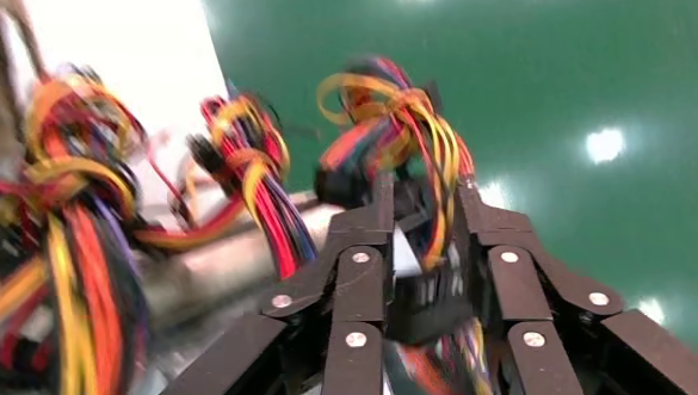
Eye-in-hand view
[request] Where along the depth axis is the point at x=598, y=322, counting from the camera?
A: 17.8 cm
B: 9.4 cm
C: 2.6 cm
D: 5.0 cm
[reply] B
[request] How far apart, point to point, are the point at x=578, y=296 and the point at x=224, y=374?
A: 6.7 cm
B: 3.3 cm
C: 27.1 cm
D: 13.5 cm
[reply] A
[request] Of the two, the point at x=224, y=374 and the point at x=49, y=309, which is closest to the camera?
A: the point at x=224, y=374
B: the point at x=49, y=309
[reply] A
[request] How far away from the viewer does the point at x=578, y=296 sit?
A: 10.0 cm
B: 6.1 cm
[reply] A
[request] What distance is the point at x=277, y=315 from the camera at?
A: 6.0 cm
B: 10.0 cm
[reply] B
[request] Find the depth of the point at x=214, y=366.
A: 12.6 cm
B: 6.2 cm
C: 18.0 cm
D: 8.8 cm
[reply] D
